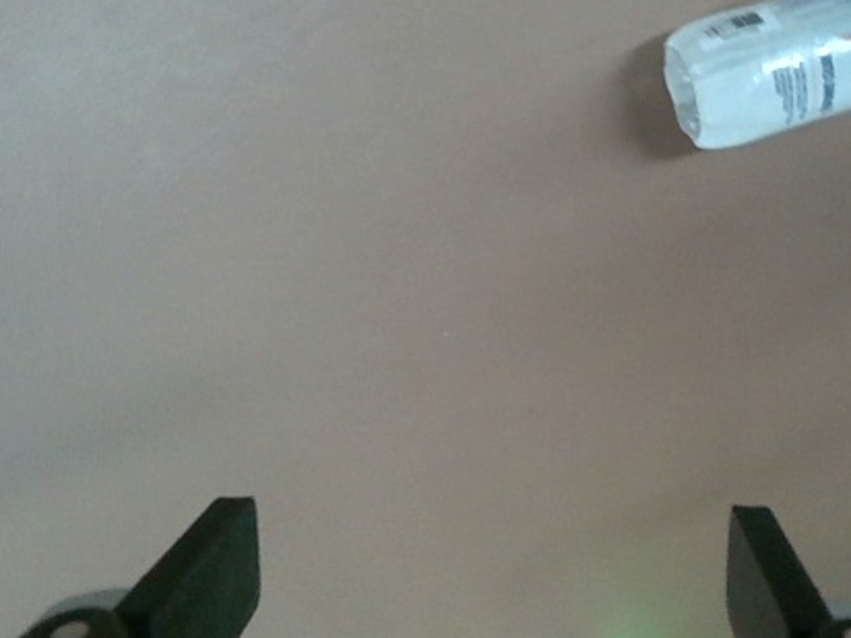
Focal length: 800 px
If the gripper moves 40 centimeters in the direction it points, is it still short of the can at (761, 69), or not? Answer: No
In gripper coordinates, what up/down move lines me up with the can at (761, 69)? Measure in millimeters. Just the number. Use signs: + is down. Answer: -135
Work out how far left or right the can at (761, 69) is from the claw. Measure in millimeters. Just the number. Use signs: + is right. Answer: +126
